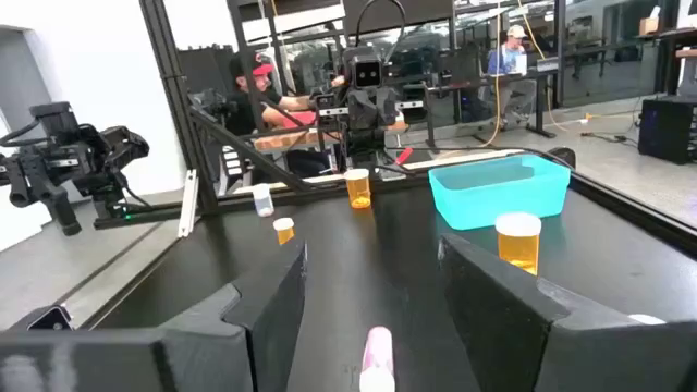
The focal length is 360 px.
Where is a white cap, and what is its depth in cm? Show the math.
Location: (516, 223)
Edges: (496, 224), (540, 224)
Span in pixels = 540 − 496 = 44 px
Real span ≈ 4.4 cm
Depth = focal length × real span ÷ span in pixels = 360 × 4.4 ÷ 44 = 36.0 cm
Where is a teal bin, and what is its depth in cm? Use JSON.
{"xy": [514, 184], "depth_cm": 49.6}
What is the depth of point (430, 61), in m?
3.965
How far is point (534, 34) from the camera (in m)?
3.948
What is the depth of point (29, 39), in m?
3.418
